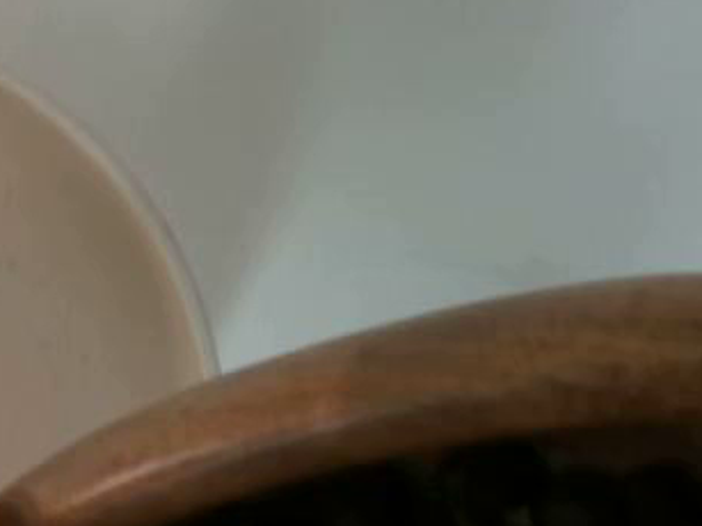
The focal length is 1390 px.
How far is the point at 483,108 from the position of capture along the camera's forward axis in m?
0.275

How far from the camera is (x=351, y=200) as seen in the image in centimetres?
28.2

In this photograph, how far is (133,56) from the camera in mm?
285

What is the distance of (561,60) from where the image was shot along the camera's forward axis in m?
0.271

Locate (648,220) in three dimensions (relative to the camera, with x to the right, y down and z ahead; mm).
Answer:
(58, -8, 272)

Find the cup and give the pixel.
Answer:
(570, 362)

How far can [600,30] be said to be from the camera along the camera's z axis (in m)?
0.270

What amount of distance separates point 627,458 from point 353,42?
7.06 inches

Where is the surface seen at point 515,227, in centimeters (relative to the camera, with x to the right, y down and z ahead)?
(3.3, -0.7, 27.7)

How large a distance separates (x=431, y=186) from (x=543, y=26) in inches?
1.49

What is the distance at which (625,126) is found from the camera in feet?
0.888

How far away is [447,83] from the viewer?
0.276 meters

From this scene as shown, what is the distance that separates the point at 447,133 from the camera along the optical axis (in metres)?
0.277
